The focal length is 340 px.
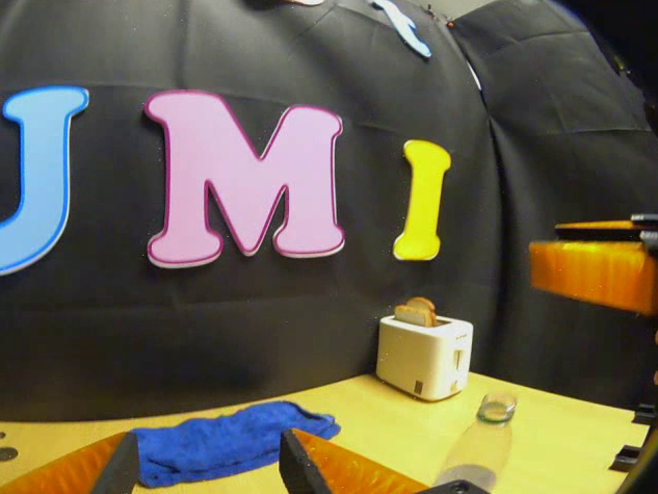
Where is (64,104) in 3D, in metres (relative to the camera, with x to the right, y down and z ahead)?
(-0.340, -0.254, 0.324)

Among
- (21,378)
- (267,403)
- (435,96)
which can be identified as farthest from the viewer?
(435,96)

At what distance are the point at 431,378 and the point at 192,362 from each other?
17.47 inches

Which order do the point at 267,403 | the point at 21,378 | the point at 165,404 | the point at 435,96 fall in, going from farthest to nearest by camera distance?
1. the point at 435,96
2. the point at 267,403
3. the point at 165,404
4. the point at 21,378

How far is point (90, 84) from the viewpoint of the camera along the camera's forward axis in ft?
1.148

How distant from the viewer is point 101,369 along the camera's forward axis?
0.400m

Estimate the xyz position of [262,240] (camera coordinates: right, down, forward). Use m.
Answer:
(-0.102, -0.011, 0.508)

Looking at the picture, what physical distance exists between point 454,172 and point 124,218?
708 mm

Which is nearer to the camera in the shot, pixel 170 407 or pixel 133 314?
pixel 133 314

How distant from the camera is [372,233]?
0.637m

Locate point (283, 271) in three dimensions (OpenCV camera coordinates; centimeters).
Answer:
(-7.5, 4.7, 54.3)

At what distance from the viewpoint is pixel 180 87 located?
431 mm

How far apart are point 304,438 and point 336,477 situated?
0.035 meters

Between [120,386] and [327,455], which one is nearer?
[327,455]

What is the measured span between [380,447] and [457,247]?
0.531 m

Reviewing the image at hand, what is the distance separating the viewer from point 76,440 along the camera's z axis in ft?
1.156

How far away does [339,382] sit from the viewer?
0.691m

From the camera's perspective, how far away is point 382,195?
2.092 feet

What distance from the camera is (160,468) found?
0.312 metres

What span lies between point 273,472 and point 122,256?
1.369 feet

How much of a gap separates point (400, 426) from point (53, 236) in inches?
25.18

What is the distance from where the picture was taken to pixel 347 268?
24.36 inches
